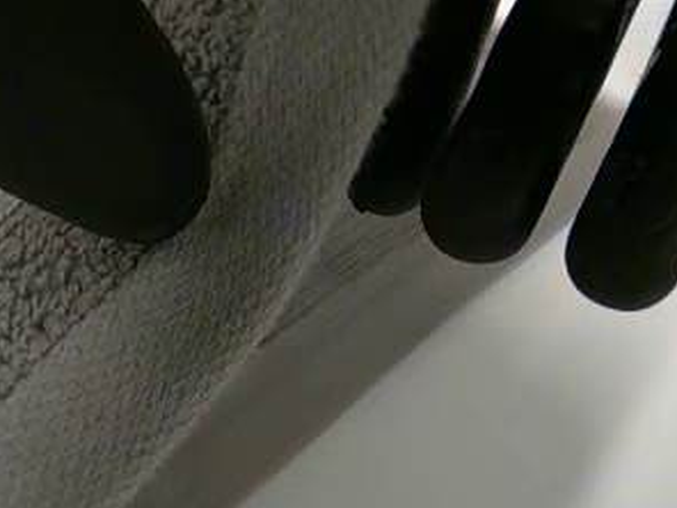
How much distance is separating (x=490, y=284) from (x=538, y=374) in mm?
27

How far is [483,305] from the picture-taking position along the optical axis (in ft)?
0.728

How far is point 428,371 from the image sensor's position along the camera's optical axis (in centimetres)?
20.3

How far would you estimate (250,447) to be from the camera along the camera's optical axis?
178 mm

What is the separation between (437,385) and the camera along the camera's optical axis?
0.662ft

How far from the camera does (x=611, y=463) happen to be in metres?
0.202

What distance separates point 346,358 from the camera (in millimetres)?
199

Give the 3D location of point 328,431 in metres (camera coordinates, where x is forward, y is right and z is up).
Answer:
(0.186, -0.002, -0.037)

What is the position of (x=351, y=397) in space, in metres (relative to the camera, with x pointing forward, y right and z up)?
(0.193, 0.003, -0.031)

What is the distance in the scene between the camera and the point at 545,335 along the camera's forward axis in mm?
222

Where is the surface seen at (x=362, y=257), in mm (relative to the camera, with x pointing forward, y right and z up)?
(219, 6, -1)

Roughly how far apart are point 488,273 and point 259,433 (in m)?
0.080

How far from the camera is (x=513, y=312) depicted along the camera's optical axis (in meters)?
0.224

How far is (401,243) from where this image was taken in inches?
8.91
